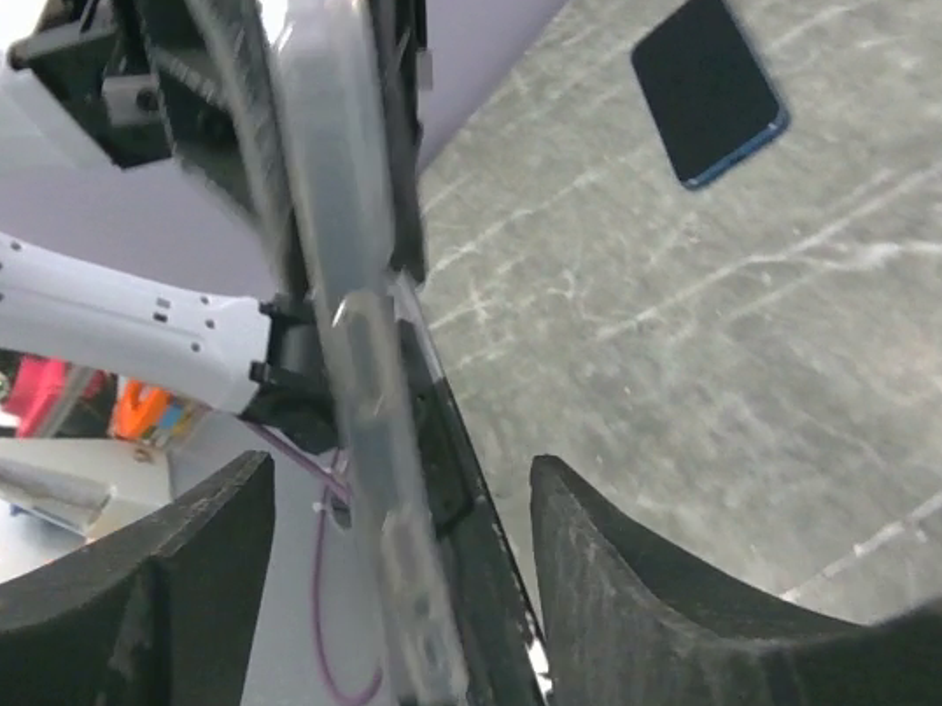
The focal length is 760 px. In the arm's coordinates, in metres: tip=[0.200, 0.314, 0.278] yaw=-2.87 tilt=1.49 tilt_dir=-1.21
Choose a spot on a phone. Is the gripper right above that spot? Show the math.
Phone: at (717, 109)
Where the gripper would land: (896, 670)
Gap right in the image ≈ 0.003 m
Gap up in the image ≈ 0.327 m
Image right, in the arm's axes = (cos(yaw), sin(yaw)) = (cos(-2.87), sin(-2.87)) = (-0.963, -0.268)
Image up, in the arm's axes = (-sin(yaw), cos(yaw)) = (0.268, -0.963)
Move = gap right × image right + gap up × image up = 0.003 × (-0.963, -0.268) + 0.327 × (0.268, -0.963) = (0.085, -0.316) m
Target = tip + move = (0.200, 0.314) + (0.085, -0.316) = (0.285, -0.002) m
Distance to move = √(0.085² + (-0.316)²) = 0.327 m
Lined up (within 0.02 m)? 0.327 ≥ 0.02, so no
